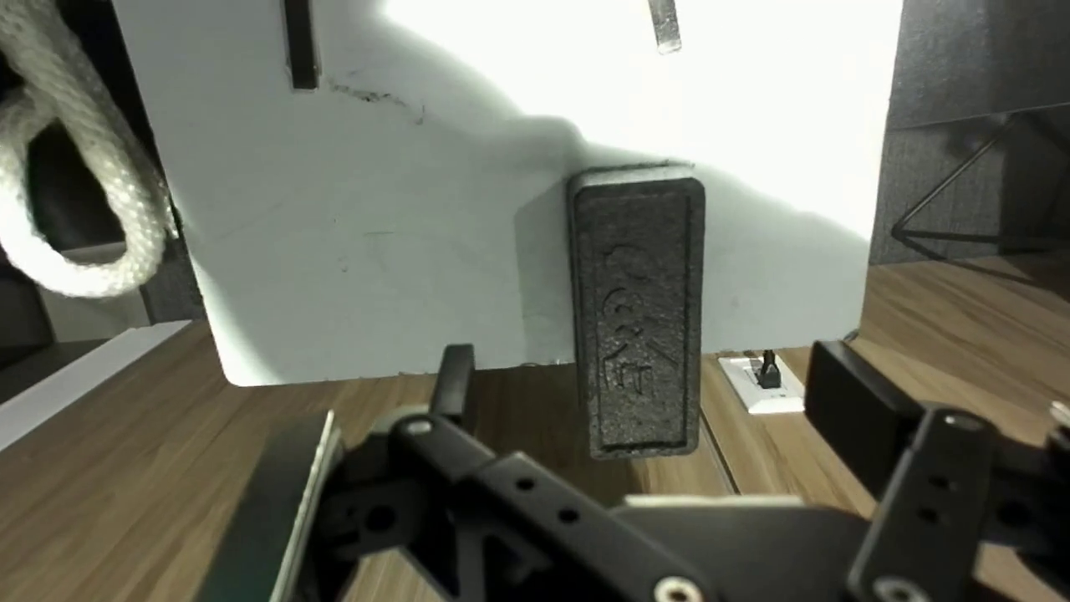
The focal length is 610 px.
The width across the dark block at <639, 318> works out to 5.1 centimeters.
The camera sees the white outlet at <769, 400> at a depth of 76.2 centimeters.
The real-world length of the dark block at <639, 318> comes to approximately 12.4 centimeters.
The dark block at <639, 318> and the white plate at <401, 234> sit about 10.8 centimeters from each other.
